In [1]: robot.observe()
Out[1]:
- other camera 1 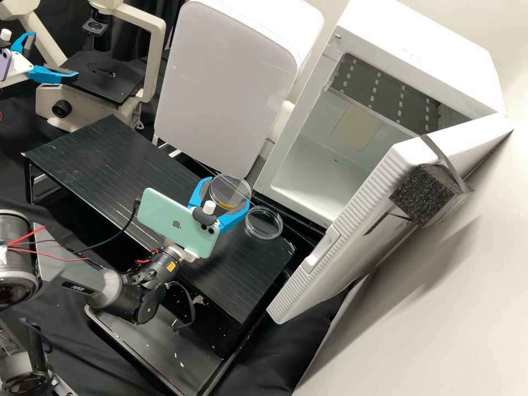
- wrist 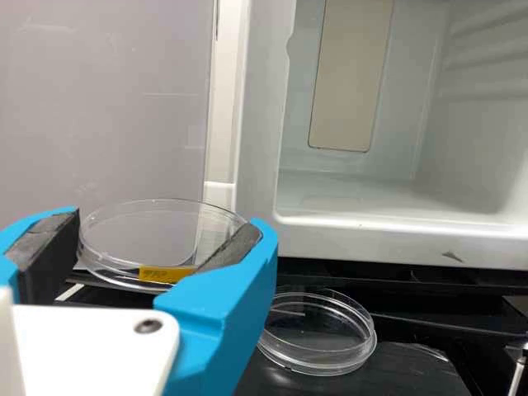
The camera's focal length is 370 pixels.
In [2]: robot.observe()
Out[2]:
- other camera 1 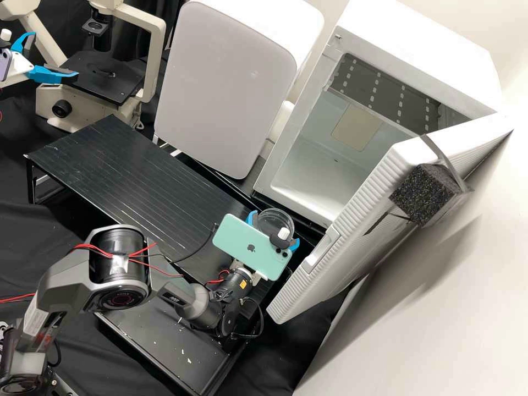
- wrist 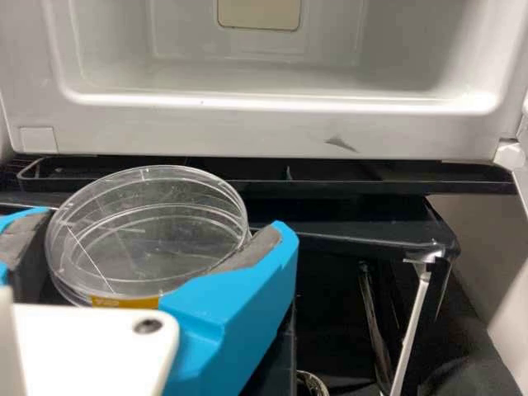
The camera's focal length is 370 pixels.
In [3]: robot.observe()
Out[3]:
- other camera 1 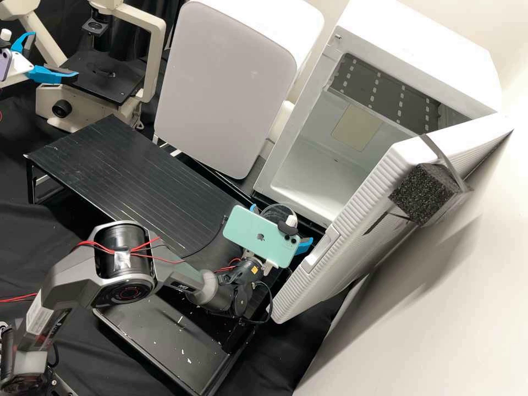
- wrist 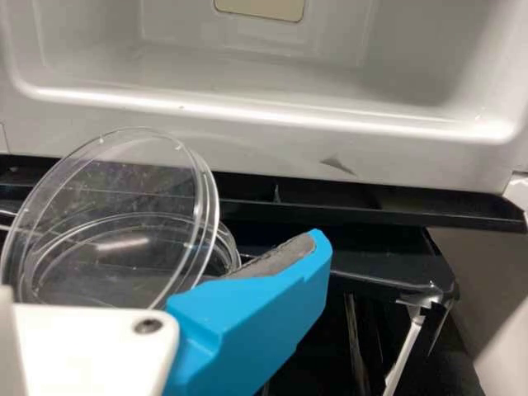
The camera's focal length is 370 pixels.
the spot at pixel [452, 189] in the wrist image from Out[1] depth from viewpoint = 509 mm
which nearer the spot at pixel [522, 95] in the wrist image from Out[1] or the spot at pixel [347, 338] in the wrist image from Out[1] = the spot at pixel [347, 338] in the wrist image from Out[1]
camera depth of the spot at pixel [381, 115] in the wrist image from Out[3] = 226 mm
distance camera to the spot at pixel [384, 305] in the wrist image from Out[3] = 296 mm
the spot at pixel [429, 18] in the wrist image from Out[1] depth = 553 mm
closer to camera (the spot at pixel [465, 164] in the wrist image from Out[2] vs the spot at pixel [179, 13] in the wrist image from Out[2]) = the spot at pixel [465, 164] in the wrist image from Out[2]
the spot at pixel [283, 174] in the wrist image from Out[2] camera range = 251 mm
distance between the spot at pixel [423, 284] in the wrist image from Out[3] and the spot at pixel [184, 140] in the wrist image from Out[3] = 153 mm
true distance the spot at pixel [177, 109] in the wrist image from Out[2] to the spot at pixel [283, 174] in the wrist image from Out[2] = 80 mm
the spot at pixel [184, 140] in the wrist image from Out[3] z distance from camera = 195 mm
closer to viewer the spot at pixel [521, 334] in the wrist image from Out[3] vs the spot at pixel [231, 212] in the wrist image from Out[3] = the spot at pixel [231, 212] in the wrist image from Out[3]
